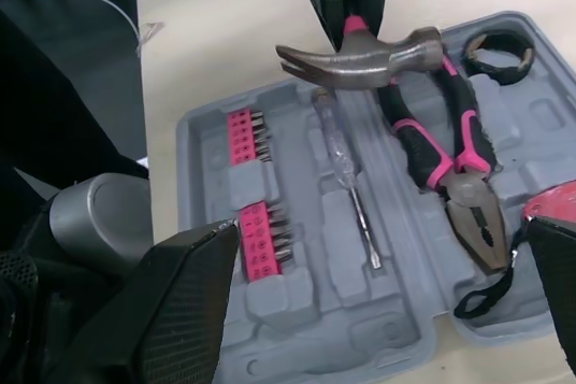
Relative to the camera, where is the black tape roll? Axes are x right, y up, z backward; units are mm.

(108, 101, -275)

